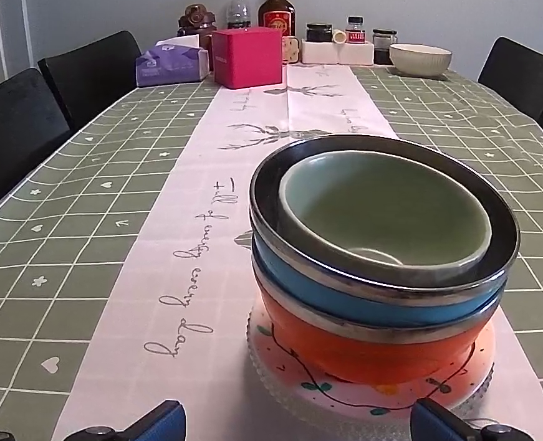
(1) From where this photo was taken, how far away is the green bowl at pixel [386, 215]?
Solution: Around 0.237 m
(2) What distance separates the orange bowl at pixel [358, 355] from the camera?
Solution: Around 0.198 m
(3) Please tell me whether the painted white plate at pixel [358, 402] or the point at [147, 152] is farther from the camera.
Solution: The point at [147, 152]
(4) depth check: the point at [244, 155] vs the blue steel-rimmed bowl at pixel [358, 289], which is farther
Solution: The point at [244, 155]
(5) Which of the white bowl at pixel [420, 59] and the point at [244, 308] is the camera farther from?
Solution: The white bowl at pixel [420, 59]
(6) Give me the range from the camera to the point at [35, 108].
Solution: Around 0.699 m
